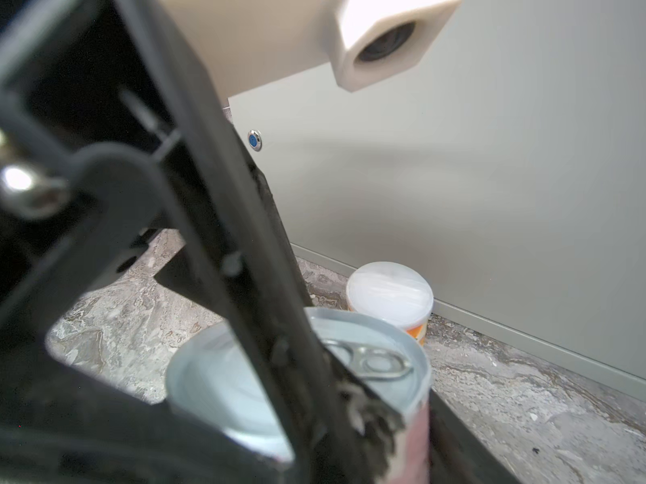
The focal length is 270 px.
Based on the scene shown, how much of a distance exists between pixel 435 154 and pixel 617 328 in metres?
0.193

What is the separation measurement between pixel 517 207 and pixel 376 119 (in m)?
0.140

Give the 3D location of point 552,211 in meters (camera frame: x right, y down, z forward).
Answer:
(0.176, -0.022, 0.228)

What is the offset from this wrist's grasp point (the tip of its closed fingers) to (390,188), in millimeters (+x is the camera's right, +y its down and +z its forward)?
(80, -102, 200)

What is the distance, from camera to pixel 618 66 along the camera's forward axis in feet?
0.578

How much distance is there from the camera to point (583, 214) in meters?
0.219

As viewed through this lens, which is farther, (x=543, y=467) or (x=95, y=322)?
(x=95, y=322)

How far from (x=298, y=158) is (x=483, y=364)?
295mm

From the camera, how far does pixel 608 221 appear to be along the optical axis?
0.213 metres

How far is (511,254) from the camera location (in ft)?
0.854

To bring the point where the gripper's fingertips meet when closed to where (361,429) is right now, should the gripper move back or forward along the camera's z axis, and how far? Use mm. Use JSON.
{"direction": "back", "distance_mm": 47}

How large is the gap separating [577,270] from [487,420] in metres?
0.137

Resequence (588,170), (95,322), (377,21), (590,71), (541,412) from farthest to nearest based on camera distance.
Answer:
(95,322) → (541,412) → (588,170) → (590,71) → (377,21)

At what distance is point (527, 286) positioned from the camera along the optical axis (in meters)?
0.266

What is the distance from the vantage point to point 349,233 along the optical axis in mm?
358

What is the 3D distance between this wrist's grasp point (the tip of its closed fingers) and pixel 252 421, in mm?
37

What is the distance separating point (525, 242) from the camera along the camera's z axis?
249mm

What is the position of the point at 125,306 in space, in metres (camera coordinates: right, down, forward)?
(-0.292, 0.089, 0.374)

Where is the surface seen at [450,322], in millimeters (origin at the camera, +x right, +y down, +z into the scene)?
(144, 87, 331)

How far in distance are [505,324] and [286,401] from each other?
0.323 meters

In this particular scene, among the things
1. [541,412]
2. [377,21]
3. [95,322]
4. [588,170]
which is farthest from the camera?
[95,322]

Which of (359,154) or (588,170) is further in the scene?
(359,154)

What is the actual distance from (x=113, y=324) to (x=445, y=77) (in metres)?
0.466

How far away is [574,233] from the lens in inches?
8.96

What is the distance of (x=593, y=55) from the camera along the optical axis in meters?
0.179

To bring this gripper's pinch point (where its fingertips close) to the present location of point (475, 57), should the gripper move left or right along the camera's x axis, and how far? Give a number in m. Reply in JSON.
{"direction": "right", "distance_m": 0.120}

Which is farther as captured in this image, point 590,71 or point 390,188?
point 390,188
